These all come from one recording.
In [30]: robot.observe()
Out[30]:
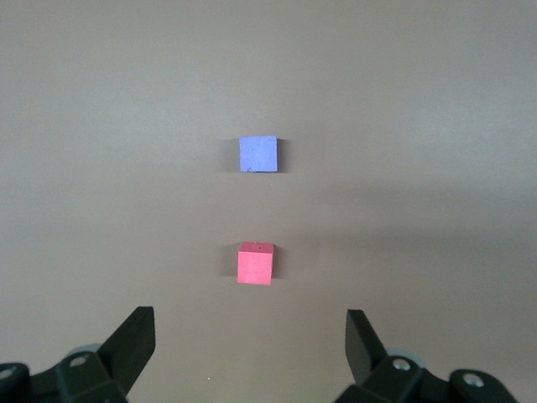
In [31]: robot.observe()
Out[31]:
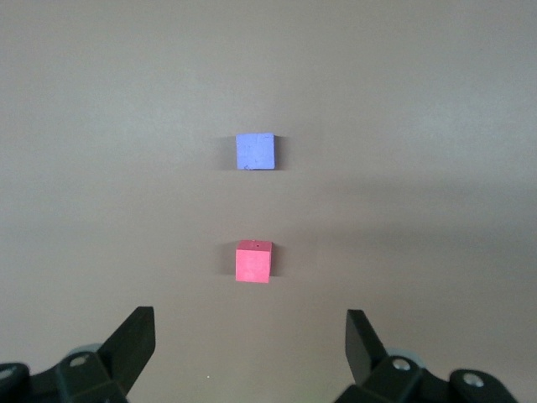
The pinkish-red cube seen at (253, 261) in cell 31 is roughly 64 millimetres across.
